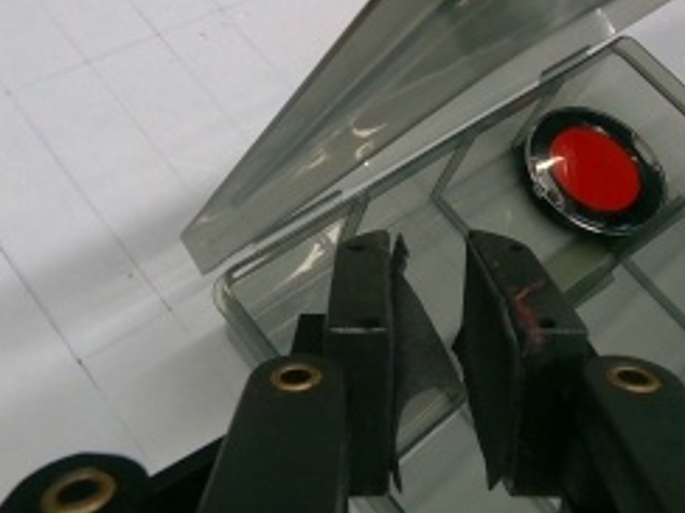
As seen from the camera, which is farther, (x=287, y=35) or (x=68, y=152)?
(x=287, y=35)

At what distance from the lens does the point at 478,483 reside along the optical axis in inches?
7.44

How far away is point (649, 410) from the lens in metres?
0.062

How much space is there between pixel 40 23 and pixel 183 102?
6.4cm

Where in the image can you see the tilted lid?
(447,74)

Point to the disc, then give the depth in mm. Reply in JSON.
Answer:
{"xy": [593, 172], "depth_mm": 242}

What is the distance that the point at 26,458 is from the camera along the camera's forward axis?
170 millimetres

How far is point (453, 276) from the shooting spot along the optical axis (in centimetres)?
22.2

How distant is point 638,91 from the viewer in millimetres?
246

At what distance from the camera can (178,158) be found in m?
0.223

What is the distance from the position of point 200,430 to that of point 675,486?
0.152 metres

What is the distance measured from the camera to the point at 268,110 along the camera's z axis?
241 mm

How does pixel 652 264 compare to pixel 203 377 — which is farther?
pixel 652 264

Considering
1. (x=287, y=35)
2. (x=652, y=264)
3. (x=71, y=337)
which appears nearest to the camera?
(x=71, y=337)

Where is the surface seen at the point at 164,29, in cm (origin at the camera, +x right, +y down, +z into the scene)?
(-7.2, -9.2, 24.9)

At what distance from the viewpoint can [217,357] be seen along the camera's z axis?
193 mm

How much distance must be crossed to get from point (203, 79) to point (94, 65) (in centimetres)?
4.0

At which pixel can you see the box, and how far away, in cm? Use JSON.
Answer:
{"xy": [633, 323], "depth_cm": 22.7}

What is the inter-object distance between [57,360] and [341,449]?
0.490ft

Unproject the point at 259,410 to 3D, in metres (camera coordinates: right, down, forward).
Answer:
(-0.009, 0.017, 0.066)
